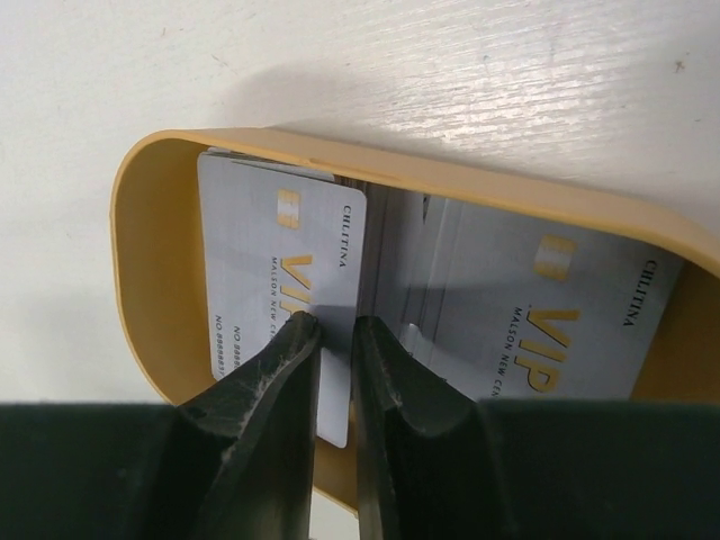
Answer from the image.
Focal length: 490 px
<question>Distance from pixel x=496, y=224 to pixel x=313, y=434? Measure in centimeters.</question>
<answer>7.5 centimeters.</answer>
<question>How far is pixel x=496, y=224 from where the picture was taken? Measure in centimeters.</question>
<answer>13.3 centimeters.</answer>
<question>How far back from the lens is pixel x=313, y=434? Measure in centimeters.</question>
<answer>12.8 centimeters.</answer>
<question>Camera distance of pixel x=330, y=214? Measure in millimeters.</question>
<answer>136 millimeters.</answer>
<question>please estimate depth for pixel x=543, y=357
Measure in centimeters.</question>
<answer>13.6 centimeters.</answer>
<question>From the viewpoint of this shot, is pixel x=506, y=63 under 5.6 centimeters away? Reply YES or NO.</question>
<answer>NO.</answer>
